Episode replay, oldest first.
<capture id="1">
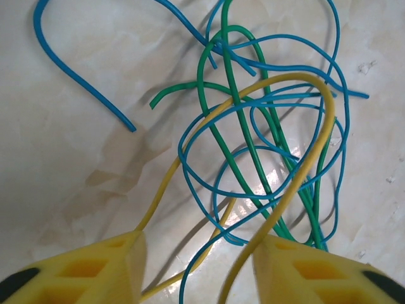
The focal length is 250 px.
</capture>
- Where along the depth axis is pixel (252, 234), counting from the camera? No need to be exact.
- 15 cm
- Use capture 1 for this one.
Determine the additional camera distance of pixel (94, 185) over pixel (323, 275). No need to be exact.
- 5 cm
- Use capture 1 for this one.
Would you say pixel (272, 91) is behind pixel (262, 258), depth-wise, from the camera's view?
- yes
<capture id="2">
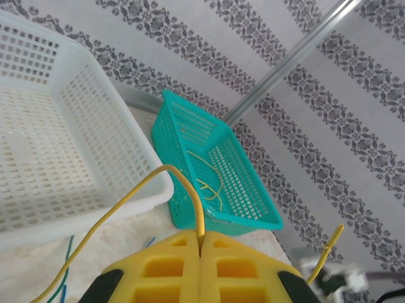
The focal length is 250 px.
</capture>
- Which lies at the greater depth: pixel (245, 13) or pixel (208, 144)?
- pixel (208, 144)
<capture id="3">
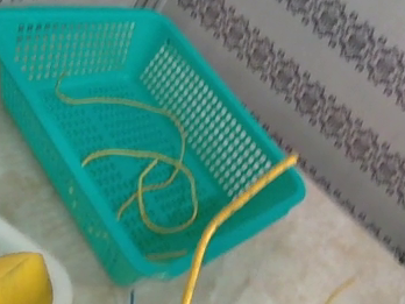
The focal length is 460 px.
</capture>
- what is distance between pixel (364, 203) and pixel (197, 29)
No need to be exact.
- 44 cm
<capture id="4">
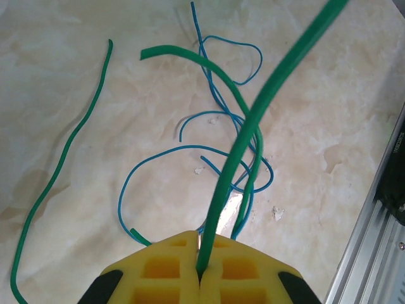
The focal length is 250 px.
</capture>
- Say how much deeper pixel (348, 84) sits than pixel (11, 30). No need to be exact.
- 16 cm
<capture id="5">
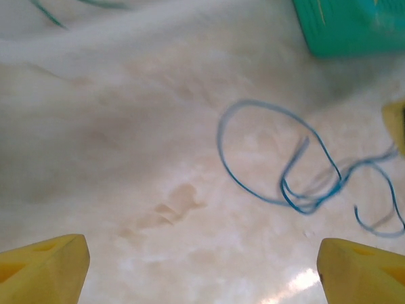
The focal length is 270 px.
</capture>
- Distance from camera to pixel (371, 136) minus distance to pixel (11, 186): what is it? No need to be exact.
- 8 cm
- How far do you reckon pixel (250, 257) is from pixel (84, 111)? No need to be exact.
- 20 cm
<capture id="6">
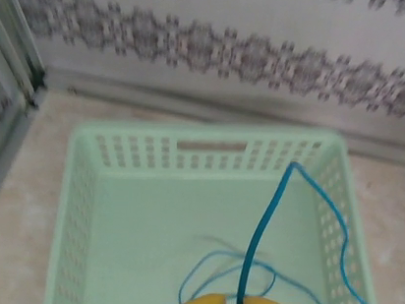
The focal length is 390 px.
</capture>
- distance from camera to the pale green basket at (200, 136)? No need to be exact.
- 37 cm
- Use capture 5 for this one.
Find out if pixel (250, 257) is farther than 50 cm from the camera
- no
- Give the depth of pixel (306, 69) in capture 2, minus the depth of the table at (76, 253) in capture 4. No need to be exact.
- 62 cm
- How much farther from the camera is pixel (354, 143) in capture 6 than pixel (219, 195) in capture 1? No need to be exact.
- 34 cm
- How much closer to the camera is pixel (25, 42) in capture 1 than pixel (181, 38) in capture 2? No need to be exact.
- 49 cm
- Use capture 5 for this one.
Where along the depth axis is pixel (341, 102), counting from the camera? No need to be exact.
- 30 cm
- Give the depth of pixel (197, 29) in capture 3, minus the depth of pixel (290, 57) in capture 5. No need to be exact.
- 56 cm
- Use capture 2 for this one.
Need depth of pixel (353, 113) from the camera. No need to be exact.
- 70 cm
